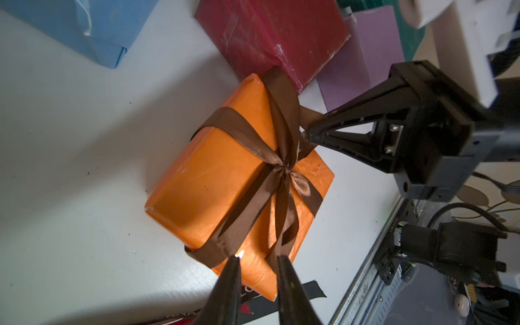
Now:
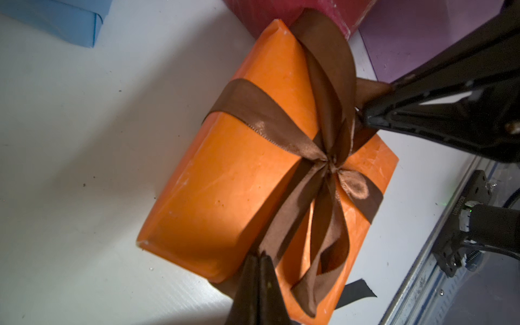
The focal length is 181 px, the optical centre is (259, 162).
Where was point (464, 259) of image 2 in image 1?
[399, 271]
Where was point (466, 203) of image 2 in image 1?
[399, 223]
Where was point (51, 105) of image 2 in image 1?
[74, 107]
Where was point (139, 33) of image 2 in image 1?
[152, 63]
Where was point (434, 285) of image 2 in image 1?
[375, 291]
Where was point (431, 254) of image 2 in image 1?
[373, 264]
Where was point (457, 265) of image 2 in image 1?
[392, 273]
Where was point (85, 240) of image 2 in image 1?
[81, 219]
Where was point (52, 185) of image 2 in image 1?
[62, 169]
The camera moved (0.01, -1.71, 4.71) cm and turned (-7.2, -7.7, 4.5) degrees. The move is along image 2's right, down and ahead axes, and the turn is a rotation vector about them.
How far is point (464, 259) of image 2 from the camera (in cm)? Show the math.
In image 1: (399, 271)
Lens distortion: small, but non-square pixels can throw off triangulation
Estimated depth ≈ 33.2 cm
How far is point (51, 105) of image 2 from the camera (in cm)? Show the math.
In image 1: (74, 107)
Lens distortion: small
With the camera's turn undone = (74, 107) rotated by (7.2, 7.7, -4.5) degrees = (108, 102)
Parallax in x = 108 - 51 = 57 px
Pixels from centre = 108 - 259 = -151 px
Depth = (focal length * move right - pixels from centre * move ahead) / parallax = (181 * 0.01 - (-151) * 4.71) / 57 = (1.81 - (-711.21)) / 57 = 713.02 / 57 = 12.5 cm
